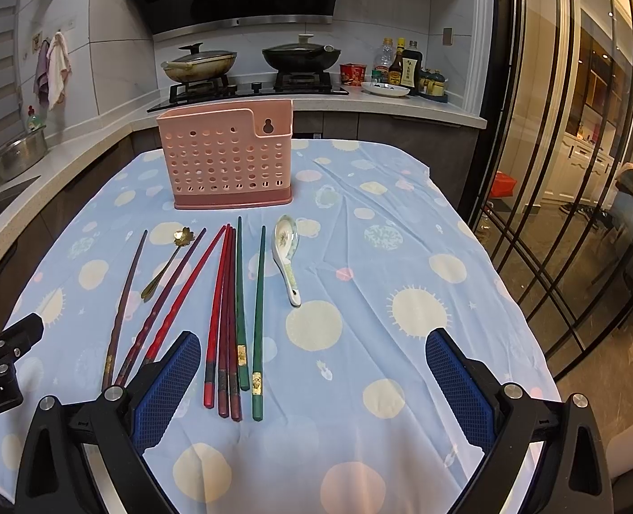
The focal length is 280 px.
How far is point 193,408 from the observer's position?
179 millimetres

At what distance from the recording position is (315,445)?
0.166 meters

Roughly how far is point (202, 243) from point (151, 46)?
1.376 m

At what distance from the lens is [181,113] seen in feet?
1.102

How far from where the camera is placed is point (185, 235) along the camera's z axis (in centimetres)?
32.4

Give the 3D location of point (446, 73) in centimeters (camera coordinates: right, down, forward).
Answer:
(62.0, -86.9, 100.6)

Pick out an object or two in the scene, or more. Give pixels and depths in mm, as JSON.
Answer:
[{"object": "chopsticks", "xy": [231, 314], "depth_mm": 248}, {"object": "white spoon", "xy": [287, 260], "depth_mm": 306}, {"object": "pink holder", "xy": [226, 156], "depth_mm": 338}, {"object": "gold spoon", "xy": [168, 260], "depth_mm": 301}]

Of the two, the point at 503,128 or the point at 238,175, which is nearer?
the point at 238,175

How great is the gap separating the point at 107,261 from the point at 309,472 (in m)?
0.335

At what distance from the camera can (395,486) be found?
0.139m

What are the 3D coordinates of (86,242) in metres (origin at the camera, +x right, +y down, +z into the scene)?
(-0.350, -0.022, 0.317)

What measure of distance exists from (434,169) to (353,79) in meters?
0.567

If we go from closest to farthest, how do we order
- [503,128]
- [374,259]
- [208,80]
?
[374,259]
[503,128]
[208,80]

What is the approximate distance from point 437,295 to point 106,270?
15.65 inches

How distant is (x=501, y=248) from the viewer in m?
0.986

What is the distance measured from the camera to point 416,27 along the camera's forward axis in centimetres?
101.9

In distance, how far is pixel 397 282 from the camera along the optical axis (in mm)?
292

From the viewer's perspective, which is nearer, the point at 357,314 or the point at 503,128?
the point at 357,314
